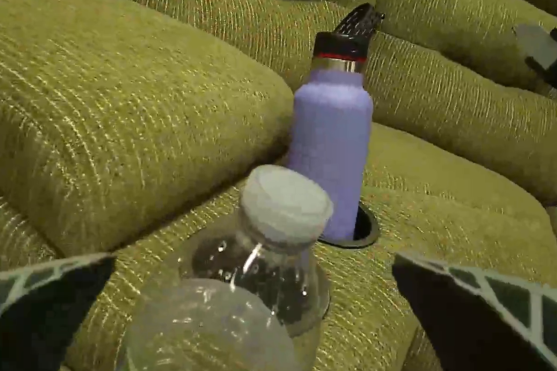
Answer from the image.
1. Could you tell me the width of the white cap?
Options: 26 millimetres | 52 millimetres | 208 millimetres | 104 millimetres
26 millimetres
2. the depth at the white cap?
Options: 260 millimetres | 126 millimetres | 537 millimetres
126 millimetres
